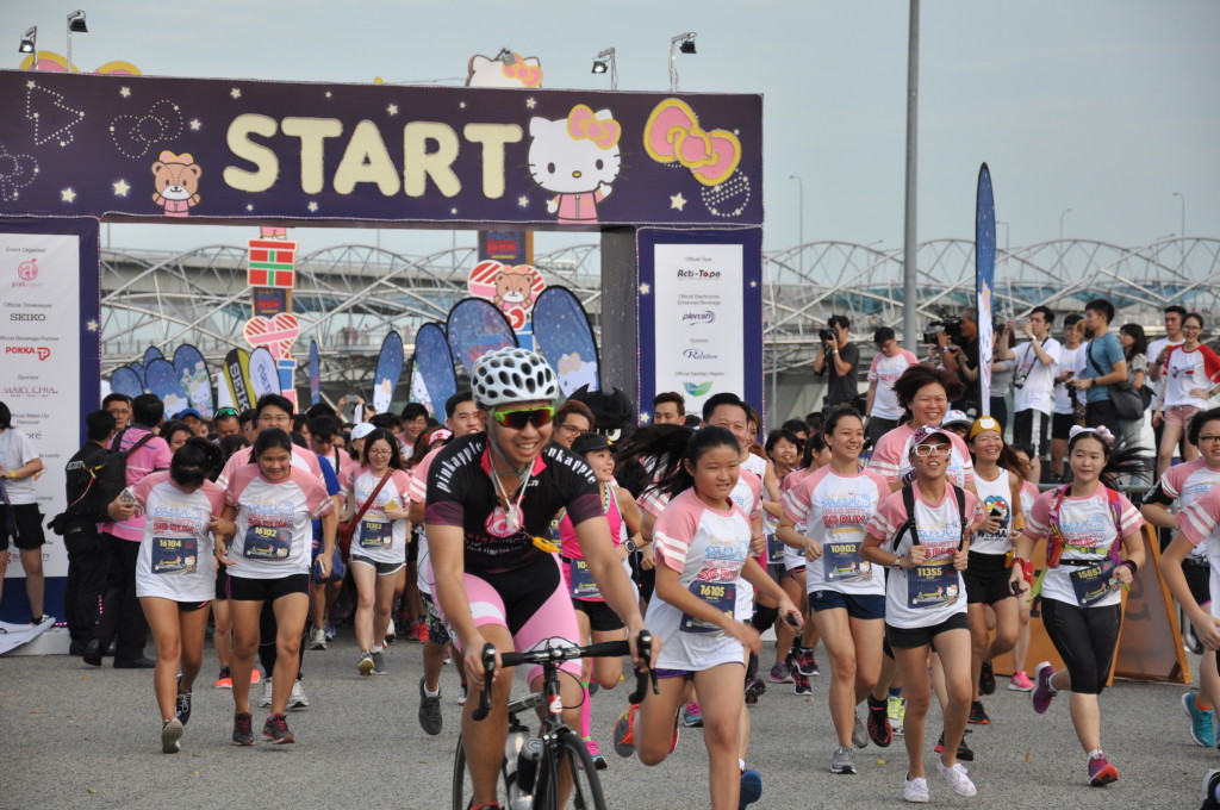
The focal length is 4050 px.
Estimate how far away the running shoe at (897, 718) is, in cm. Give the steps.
Edge pixels: (896, 696), (896, 735)
Real size parallel to the image plane ≈ 19.7 cm
Size in the image = 735 - 696 = 39 px
Depth = focal length · real size / size in the image = 4050 · 19.7 / 39 = 2045.8 cm
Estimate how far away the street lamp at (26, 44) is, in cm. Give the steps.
Edge pixels: (30, 26), (30, 68)
Real size parallel to the image plane ≈ 30.3 cm
Size in the image = 68 - 26 = 42 px
Depth = focal length · real size / size in the image = 4050 · 30.3 / 42 = 2921.8 cm
